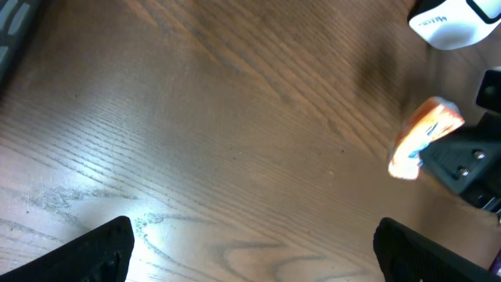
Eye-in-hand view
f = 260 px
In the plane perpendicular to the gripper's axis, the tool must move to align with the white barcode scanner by 25.4 centimeters to the right and 6.7 centimeters up.
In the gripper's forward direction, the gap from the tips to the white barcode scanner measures 28.3 centimeters.
